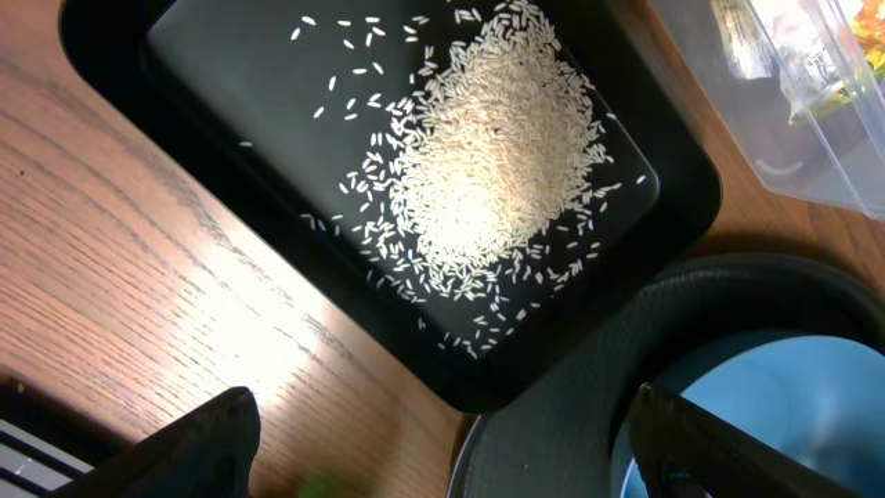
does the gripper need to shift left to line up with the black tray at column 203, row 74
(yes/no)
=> yes
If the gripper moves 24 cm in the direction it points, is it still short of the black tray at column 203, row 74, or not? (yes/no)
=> no
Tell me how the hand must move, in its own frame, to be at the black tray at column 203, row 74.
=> 12.1 cm to the left, 5.3 cm up, 16.5 cm forward
